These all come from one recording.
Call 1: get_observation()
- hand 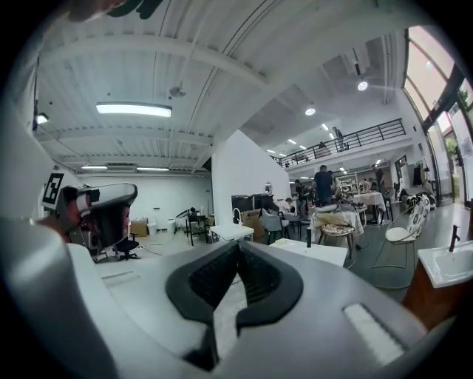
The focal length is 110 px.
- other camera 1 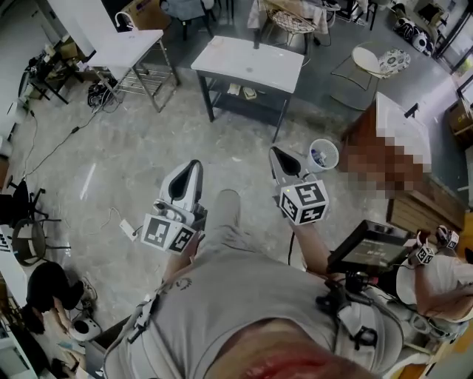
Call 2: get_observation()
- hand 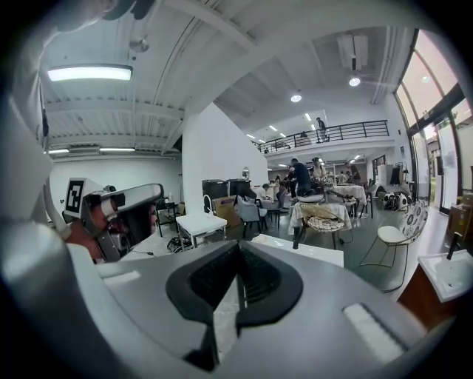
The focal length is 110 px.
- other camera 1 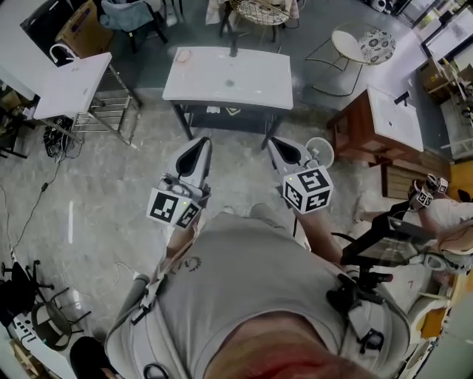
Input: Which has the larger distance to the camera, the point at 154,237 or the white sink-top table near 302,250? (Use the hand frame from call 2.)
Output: point at 154,237
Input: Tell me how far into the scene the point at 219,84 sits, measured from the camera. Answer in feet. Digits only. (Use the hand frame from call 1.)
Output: 4.1
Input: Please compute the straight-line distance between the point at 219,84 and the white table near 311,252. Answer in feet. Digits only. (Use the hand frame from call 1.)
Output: 7.4
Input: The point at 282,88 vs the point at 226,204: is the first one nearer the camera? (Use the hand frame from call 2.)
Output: no
